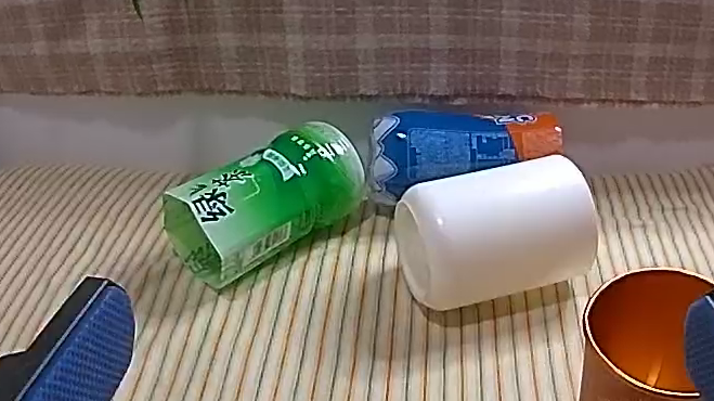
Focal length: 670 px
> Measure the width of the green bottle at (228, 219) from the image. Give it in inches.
Approximately 2.3 in
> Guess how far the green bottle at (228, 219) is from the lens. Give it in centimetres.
Approximately 35.6 cm
